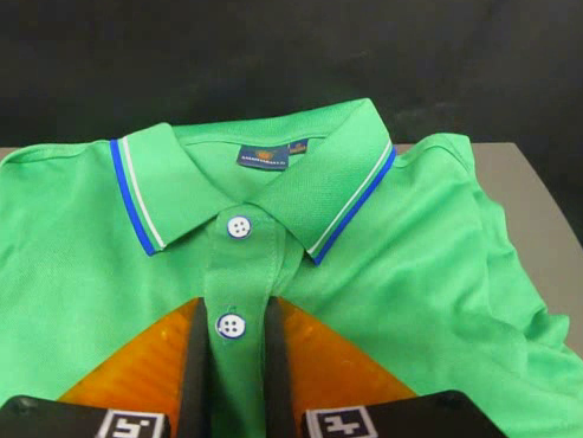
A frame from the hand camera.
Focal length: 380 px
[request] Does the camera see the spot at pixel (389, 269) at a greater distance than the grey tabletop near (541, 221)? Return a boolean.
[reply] False
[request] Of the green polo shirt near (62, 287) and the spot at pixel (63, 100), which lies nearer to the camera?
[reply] The green polo shirt near (62, 287).
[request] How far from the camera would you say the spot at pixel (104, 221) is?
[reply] About 16.6 cm.
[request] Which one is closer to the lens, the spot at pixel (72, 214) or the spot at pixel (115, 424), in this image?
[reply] The spot at pixel (115, 424).
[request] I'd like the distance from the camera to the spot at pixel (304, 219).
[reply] About 17.1 cm.
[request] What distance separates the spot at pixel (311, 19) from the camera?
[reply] About 47.9 cm.
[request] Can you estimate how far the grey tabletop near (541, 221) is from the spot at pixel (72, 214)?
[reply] About 27.7 cm.
